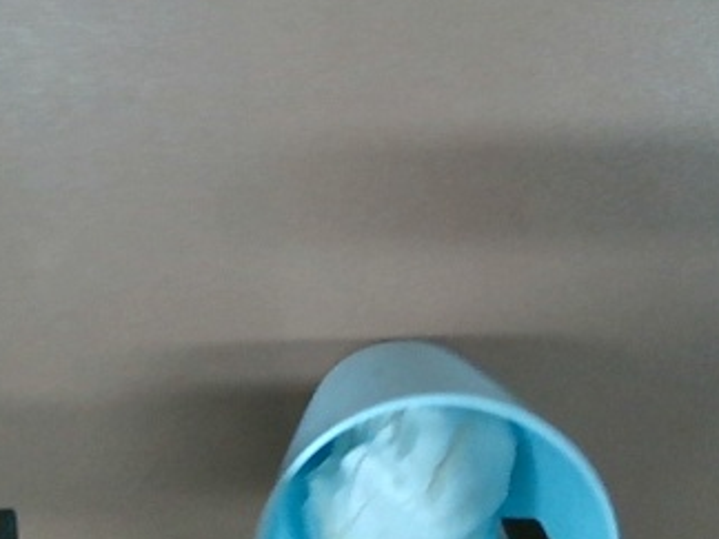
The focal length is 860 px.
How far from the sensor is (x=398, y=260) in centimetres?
25.5

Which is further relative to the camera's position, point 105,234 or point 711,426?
point 711,426

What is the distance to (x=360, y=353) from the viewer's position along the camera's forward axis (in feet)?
0.833

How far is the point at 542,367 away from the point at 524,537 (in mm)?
124

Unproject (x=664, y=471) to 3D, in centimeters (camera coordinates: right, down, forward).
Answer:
(9.4, 6.2, 27.4)

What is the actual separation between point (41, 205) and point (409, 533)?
0.455 feet

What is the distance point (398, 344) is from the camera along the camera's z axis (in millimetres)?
257

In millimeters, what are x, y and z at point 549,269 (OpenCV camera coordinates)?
(56, 0, 259)

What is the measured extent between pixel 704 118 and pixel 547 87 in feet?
0.155

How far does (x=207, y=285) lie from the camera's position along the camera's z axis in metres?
0.253

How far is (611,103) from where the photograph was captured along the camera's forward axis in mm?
250

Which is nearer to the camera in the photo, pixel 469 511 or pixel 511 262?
pixel 469 511

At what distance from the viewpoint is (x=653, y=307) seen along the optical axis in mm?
263

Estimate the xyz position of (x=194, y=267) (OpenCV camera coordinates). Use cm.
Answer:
(-4.9, -0.1, 25.1)

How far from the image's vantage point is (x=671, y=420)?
0.270 metres

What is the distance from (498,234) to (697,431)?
89 millimetres

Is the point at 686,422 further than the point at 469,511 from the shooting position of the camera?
Yes

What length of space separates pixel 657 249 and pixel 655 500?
0.261 feet

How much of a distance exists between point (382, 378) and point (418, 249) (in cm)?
5.0

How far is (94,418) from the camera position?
25.8 centimetres

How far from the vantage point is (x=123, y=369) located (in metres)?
0.256
